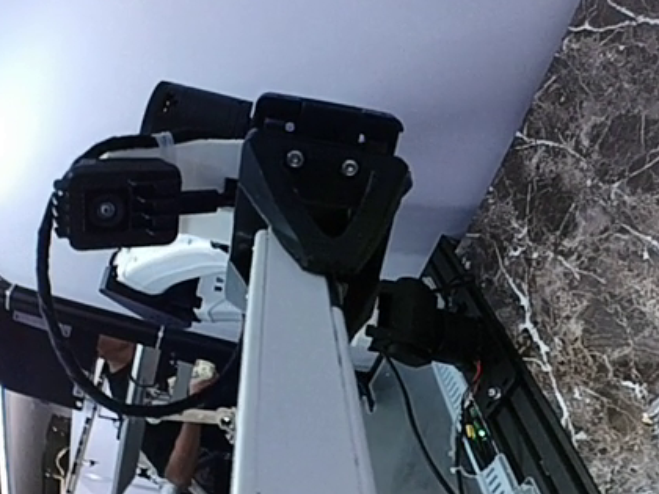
Looking at this photo, what's the depth of pixel (498, 0)?
a) 63 cm
b) 259 cm
c) 128 cm
d) 31 cm
a
At what distance from the camera does pixel (553, 305) appear?
a) 108 cm
b) 465 cm
c) 224 cm
d) 52 cm
d
What distance separates pixel (581, 240) from the camera?
a) 50 cm
b) 26 cm
c) 13 cm
a
Give me the range from the camera to pixel (344, 475).
a) 8 cm
b) 2 cm
c) 4 cm
a
Which one is closer to the lens, pixel (623, 333) or pixel (231, 36), in this image?
a) pixel (231, 36)
b) pixel (623, 333)
b
Please report the distance between the lens and pixel (623, 298).
a) 43 cm
b) 22 cm
a
I'm wondering how far pixel (623, 333) is from pixel (498, 0).
a) 45 cm
b) 81 cm
a
